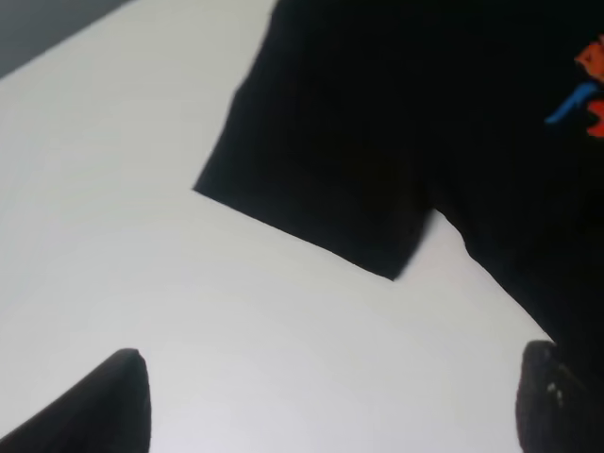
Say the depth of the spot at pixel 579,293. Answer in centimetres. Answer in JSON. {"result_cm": 37.2}
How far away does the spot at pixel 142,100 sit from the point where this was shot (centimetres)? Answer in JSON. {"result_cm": 50.3}
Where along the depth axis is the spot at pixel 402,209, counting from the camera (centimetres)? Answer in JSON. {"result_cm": 41.3}
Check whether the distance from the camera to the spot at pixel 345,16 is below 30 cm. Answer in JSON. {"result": false}
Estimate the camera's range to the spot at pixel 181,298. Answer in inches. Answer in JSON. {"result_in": 17.7}
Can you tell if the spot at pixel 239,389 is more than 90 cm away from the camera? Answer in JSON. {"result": false}
